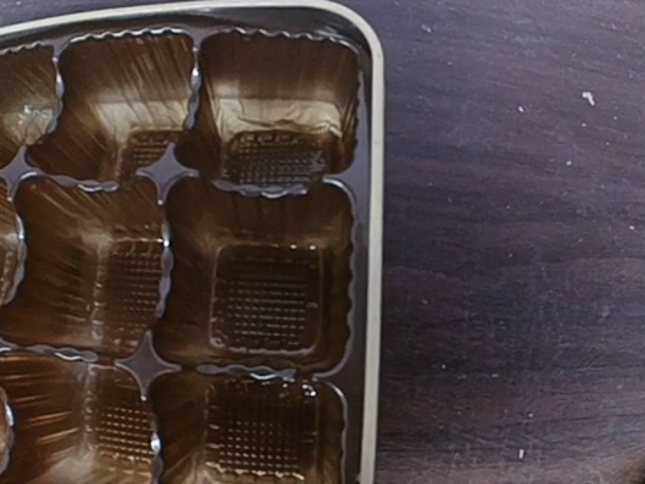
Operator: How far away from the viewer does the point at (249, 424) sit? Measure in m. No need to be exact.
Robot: 0.14 metres
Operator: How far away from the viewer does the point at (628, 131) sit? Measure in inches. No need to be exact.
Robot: 7 inches
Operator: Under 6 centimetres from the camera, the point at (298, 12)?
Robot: No
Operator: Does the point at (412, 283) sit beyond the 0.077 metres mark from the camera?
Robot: Yes
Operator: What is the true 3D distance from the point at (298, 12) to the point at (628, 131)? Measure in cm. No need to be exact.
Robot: 14 centimetres
